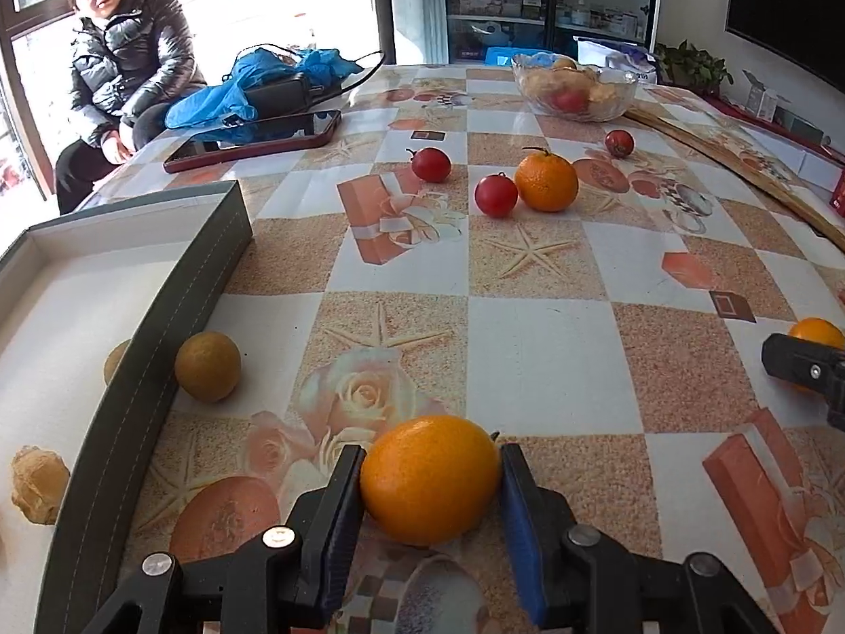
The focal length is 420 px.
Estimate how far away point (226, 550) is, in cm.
10.8
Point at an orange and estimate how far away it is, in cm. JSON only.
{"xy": [430, 478], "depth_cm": 9.4}
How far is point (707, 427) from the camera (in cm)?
13.0
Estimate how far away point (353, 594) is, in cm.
10.1
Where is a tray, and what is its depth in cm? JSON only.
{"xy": [101, 434], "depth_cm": 9.8}
